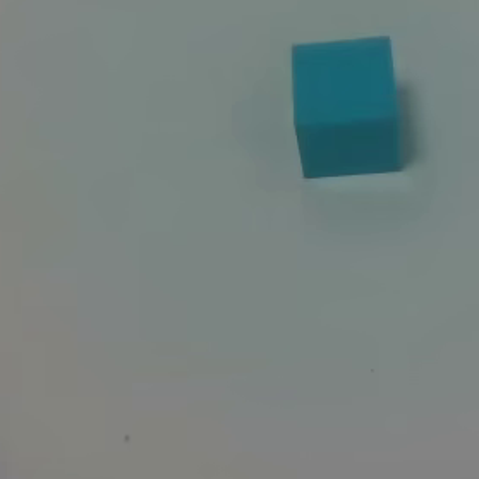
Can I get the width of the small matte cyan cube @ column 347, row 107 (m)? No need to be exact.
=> 0.04 m
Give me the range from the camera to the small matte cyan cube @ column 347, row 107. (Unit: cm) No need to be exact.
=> 41 cm
